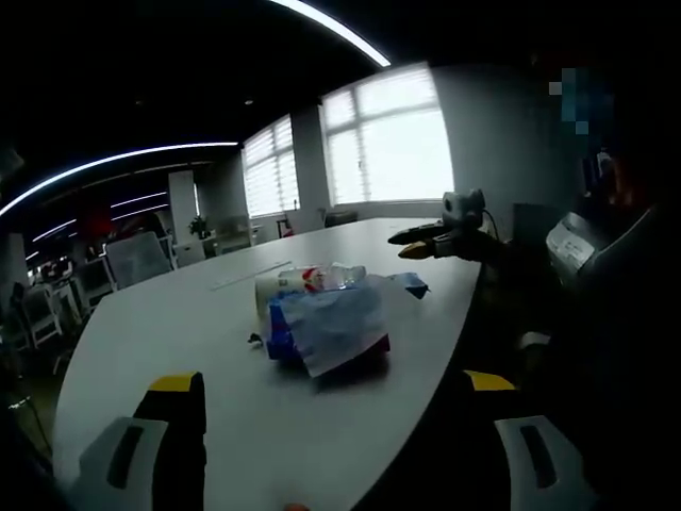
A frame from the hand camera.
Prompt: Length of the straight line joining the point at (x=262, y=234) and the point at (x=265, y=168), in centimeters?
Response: 137

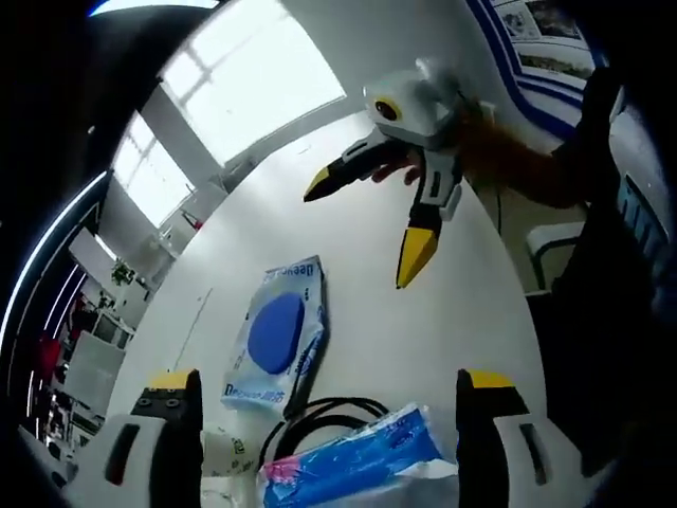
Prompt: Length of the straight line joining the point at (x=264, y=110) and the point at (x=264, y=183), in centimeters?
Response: 174

